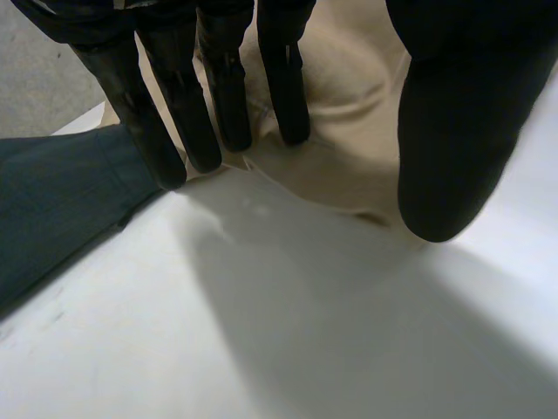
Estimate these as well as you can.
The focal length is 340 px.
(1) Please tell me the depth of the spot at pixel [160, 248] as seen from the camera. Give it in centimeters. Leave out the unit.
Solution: 19.9
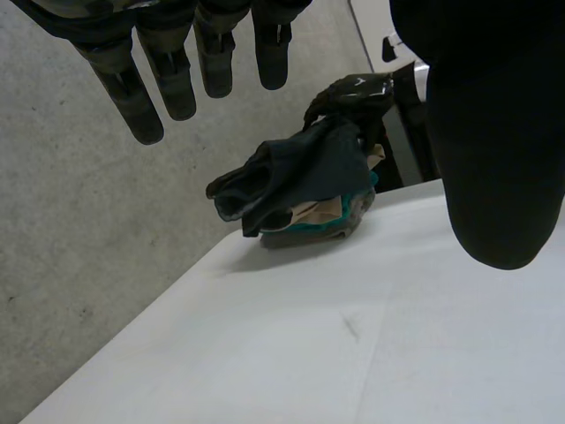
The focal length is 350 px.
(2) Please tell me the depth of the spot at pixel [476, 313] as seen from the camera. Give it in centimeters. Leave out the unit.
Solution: 34.1
